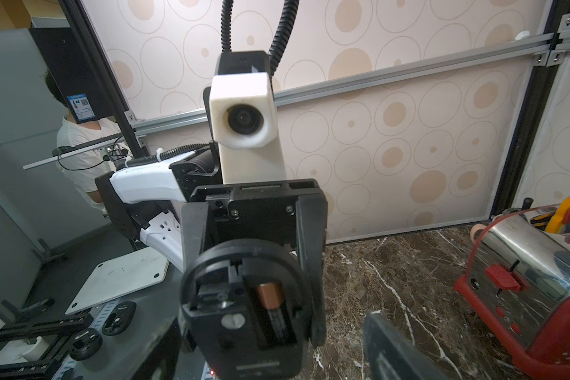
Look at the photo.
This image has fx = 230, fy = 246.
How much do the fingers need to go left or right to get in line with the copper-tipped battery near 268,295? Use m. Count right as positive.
-0.002
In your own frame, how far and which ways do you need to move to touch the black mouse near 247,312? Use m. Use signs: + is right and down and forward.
-0.011, -0.003, 0.004
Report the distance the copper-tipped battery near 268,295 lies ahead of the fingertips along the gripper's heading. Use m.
0.009
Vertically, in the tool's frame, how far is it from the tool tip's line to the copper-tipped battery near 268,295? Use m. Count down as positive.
-0.008
